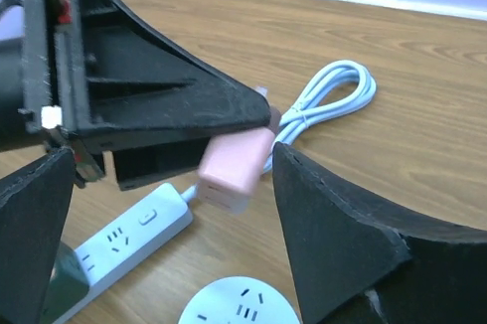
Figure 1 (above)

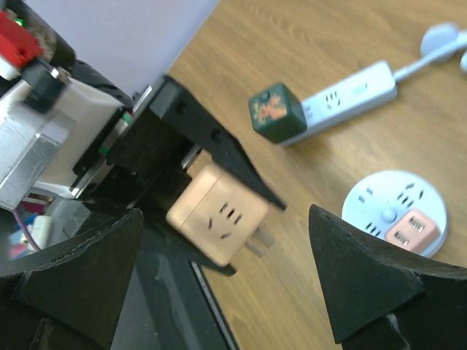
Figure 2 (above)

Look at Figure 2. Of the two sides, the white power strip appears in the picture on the right.
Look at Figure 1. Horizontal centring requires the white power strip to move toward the right.
